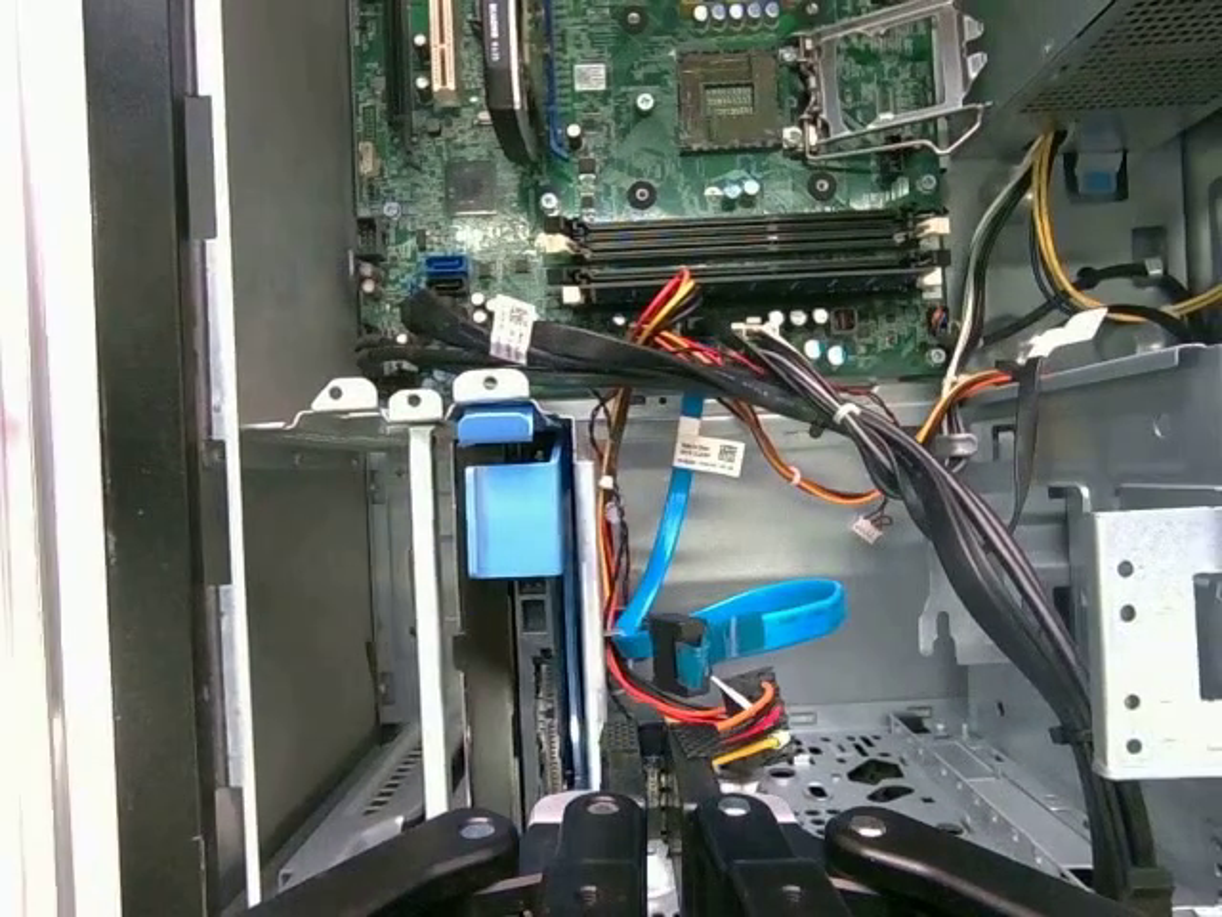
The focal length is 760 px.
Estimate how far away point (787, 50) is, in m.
0.31
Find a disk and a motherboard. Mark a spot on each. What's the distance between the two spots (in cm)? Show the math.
Disk: at (516, 516), depth ≈ 17.5 cm
Motherboard: at (764, 117), depth ≈ 31.2 cm
Gap across the image ≈ 17.8 cm
Depth gap = 31.2 - 17.5 = 13.7 cm
Distance = √(gap across the image² + depth gap²) = √(17.8² + 13.7²) = 22.5 cm
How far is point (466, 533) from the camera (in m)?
0.18
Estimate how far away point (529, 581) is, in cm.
17.9
